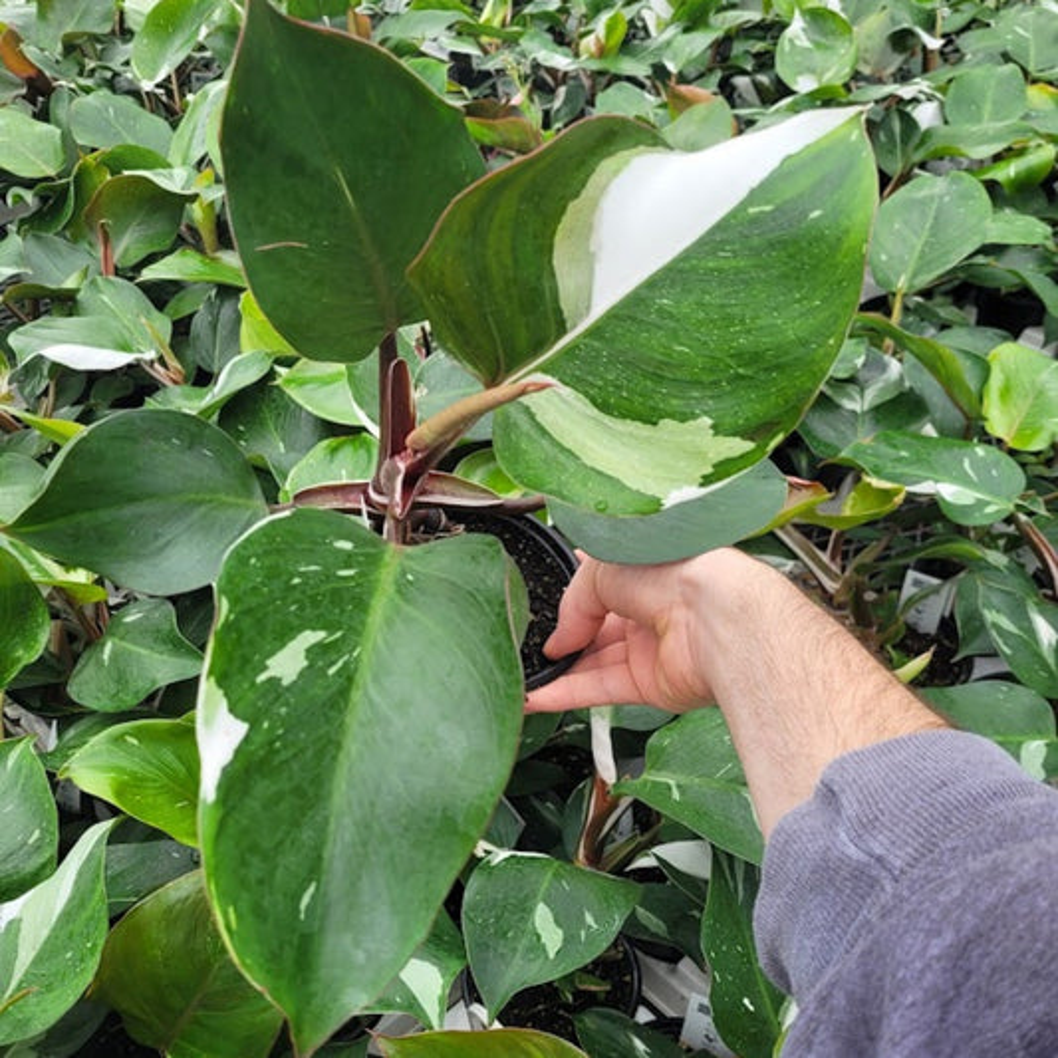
**Tell me the distance from the camera to the ribbed cuff. A rough figure will do. Don't use digits.**
Fifty-three centimetres

**If you measured the ribbed cuff with a tape, what would you get along its longest side? A rough figure will do. Don't use digits.**
Eleven centimetres

